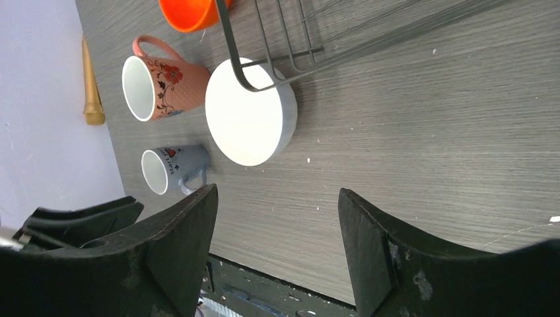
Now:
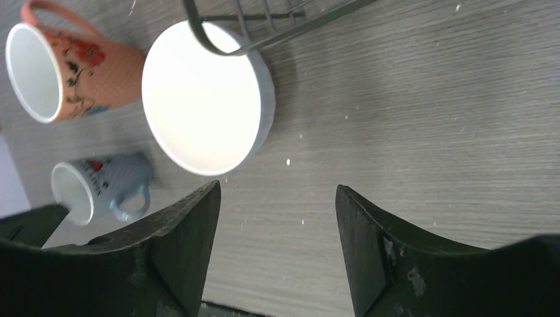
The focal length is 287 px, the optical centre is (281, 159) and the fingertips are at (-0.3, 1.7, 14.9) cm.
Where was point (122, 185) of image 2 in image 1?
[188, 168]
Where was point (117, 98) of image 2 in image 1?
[188, 104]
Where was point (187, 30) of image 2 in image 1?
[232, 73]
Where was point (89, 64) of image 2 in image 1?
[172, 82]
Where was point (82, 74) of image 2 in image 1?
[167, 90]
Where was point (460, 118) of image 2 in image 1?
[436, 135]
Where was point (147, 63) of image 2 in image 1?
[210, 83]
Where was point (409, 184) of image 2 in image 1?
[397, 184]
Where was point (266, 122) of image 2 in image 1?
[288, 130]
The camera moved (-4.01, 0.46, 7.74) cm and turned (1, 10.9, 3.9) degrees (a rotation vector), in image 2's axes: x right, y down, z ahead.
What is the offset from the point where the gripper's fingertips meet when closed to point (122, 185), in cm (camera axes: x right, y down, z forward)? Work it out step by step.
Match in image 1: (188, 168)
Lens distortion: small
With the camera's turn undone = (188, 168) rotated by (-1, -10.9, -3.9) degrees = (124, 183)
Disparity in x = 124 − 122 = 2 px, too small to triangulate
Depth by eye ≈ 31.6 cm
Right of the camera ≈ -17.7 cm
Down from the camera ≈ 2.9 cm
From the fingertips = (right, down, depth) − fingertips = (-17.7, 2.9, 31.6) − (-0.3, 1.7, 14.9) = (-17.4, 1.2, 16.7) cm
Between the fingers? no
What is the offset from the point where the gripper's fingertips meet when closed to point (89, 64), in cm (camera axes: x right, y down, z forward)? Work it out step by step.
Match in image 1: (172, 82)
Lens distortion: small
With the camera's turn undone = (172, 82) rotated by (-1, -10.9, -3.9) degrees = (99, 90)
Disparity in y = 90 − 64 = 26 px
Pixels from centre = 90 − 159 = -69 px
Depth = (focal length × move down − pixels from centre × move ahead) ÷ disparity = (287 × 0.46 − (-69) × 7.74) ÷ 26 = (132.02 − (-534.06)) ÷ 26 = 666.08 ÷ 26 = 25.6 cm
Right of the camera ≈ -17.4 cm
Down from the camera ≈ -8.6 cm
From the fingertips = (right, down, depth) − fingertips = (-17.4, -8.6, 25.6) − (-0.3, 1.7, 14.9) = (-17.1, -10.3, 10.7) cm
Between the fingers? no
